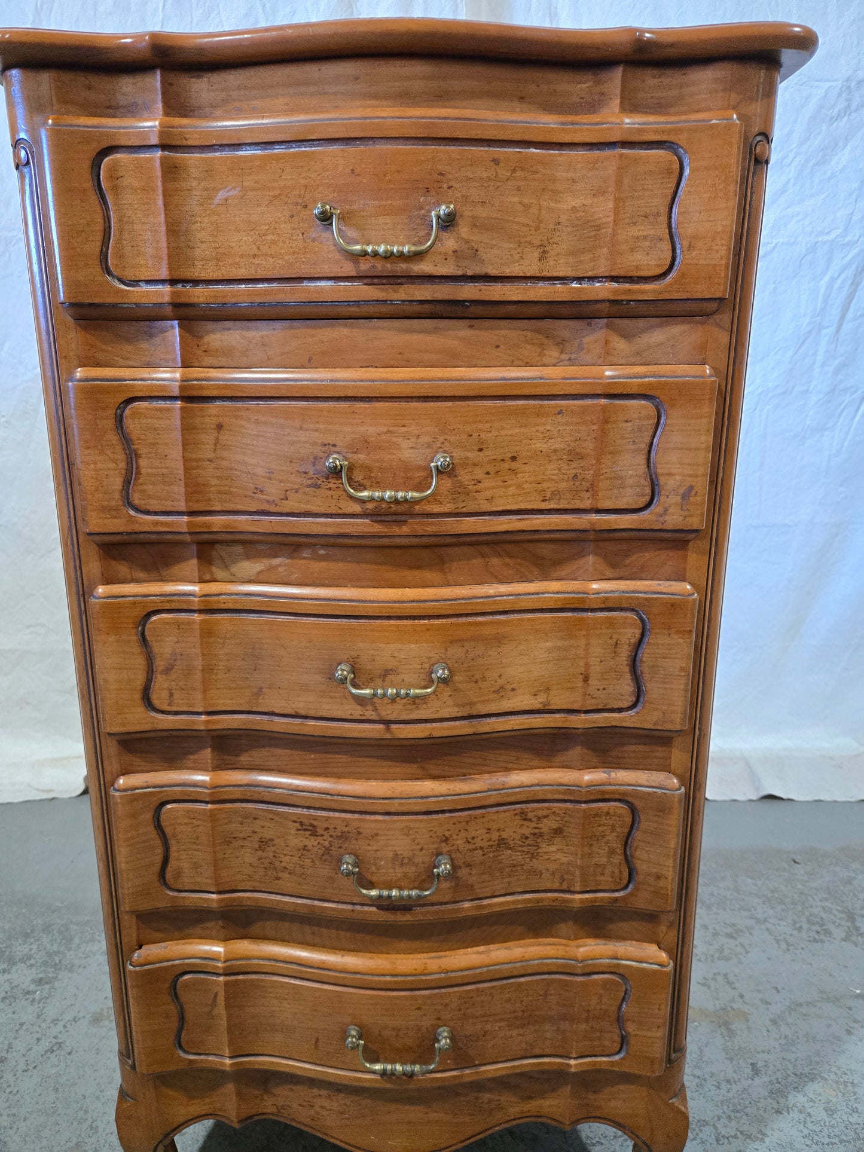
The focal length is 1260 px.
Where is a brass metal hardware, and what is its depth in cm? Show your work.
Position in the image: (386, 249)
Edges: (316, 219), (448, 226)
Apparent size = sqrt((448 - 316)^2 + (226 - 219)^2) = 132 px
True size: about 10.2 cm
Distance from the camera = focal length * true size / apparent size = 1260 * 10.2 / 132 = 97.4 cm
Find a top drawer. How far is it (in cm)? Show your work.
Position in the image: (396, 212)
Edges: (57, 212), (730, 212)
Apparent size = 730 - 57 = 673 px
True size: about 52.5 cm
Distance from the camera = focal length * true size / apparent size = 1260 * 52.5 / 673 = 98.3 cm
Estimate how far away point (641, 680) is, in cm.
108.9
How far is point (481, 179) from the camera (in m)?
0.971
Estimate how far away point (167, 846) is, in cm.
112.7
